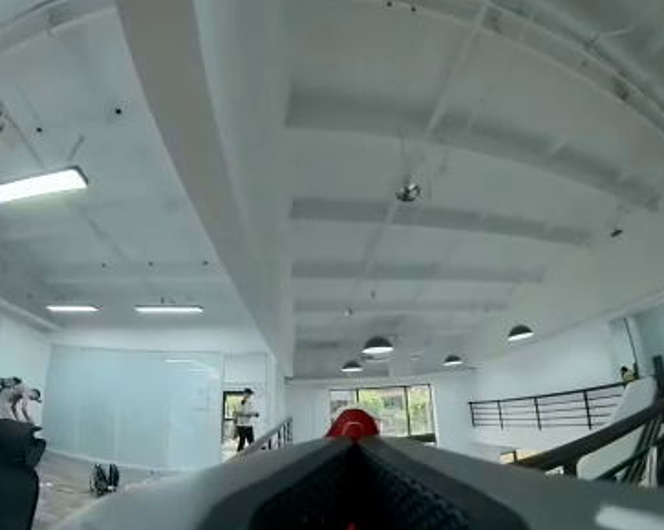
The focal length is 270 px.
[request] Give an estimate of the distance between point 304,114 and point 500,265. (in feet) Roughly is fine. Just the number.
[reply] 15
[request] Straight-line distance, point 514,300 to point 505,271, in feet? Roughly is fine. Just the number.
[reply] 5
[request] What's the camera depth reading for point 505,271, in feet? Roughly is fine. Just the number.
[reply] 17
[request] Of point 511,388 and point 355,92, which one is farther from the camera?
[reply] point 511,388
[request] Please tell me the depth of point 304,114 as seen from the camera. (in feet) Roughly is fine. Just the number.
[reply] 8
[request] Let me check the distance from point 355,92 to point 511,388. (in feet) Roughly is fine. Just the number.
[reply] 26
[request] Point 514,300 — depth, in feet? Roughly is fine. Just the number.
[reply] 20
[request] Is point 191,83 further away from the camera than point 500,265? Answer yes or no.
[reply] No
